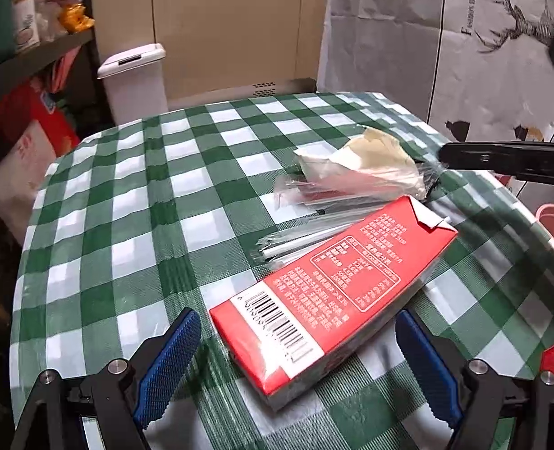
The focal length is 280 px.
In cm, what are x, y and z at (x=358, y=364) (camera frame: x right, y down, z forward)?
(3.9, 6.9, 12.1)

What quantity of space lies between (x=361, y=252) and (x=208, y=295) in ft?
0.284

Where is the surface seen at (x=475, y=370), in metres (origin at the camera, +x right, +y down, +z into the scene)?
(0.060, 0.045, 0.060)

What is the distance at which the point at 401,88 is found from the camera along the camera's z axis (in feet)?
2.050

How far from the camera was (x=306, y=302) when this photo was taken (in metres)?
0.094

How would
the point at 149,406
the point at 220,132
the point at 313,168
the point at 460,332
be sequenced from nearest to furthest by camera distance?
the point at 149,406 < the point at 460,332 < the point at 313,168 < the point at 220,132

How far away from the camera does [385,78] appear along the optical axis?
66.4cm

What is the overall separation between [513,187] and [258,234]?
0.556m

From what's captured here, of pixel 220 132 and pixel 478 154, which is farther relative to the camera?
pixel 220 132

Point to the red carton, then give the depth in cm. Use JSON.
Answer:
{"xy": [331, 297], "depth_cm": 9.6}

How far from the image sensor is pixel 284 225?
186 millimetres

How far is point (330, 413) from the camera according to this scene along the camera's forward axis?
0.342 ft

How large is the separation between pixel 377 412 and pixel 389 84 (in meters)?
0.786

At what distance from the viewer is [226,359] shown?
12.3cm

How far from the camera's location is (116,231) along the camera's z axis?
0.593ft

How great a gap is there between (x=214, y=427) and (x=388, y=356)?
0.305 ft

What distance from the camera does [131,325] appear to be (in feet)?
0.434

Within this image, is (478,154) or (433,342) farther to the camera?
(478,154)
